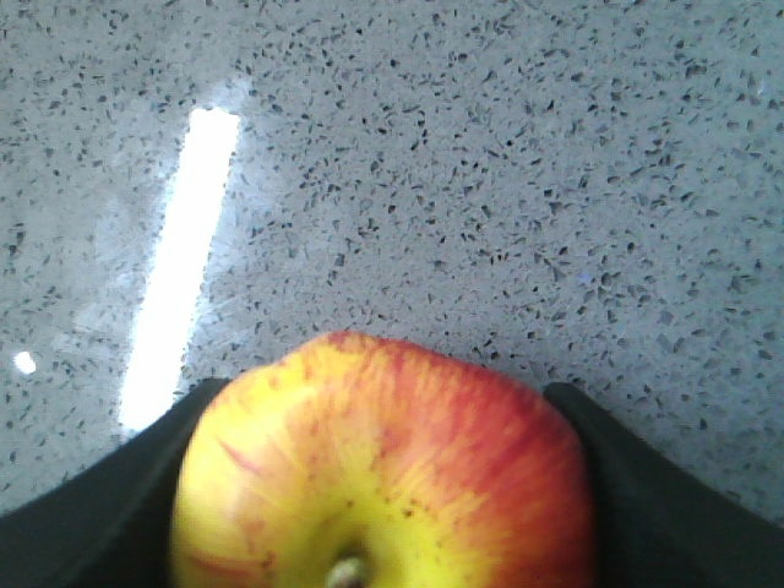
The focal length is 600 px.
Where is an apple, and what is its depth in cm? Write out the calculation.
Location: (360, 462)
Endpoints: (184, 459), (583, 459)
Apparent size = 583 − 184 = 399 px
Physical size ≈ 5.9 cm
Depth = focal length × physical size / apparent size = 600 × 5.9 / 399 = 8.9 cm
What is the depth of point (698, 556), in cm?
6.4
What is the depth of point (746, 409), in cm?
14.4
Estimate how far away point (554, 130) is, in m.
0.16
